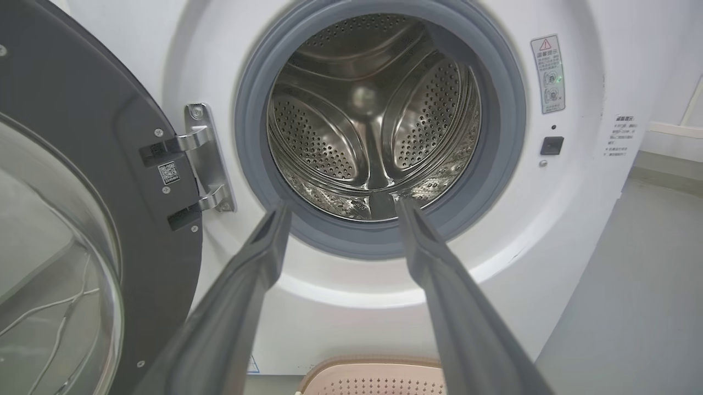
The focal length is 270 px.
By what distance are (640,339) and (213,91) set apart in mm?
965

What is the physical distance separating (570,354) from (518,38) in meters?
0.662

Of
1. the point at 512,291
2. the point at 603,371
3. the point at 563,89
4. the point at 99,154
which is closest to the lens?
the point at 99,154

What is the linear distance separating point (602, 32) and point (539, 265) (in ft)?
0.962

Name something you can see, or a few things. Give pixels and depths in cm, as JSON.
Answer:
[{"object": "basket", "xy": [374, 378], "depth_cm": 44.5}, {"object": "drum", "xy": [374, 114], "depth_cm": 69.5}]

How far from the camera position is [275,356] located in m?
0.496

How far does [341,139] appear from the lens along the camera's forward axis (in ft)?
2.394

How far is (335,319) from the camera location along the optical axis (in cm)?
43.9

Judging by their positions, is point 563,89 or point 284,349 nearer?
point 563,89

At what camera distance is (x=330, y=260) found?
0.409 m

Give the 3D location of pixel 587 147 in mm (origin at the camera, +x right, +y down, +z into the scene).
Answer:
(275, -50, 301)

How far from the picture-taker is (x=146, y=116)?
0.245m

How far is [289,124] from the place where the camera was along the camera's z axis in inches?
28.38

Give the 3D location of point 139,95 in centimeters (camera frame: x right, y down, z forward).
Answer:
(-18.9, -8.6, 23.7)

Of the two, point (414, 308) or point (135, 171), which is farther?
point (414, 308)

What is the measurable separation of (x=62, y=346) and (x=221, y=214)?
19.7 cm

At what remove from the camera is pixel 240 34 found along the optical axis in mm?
271

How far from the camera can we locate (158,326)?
287 mm
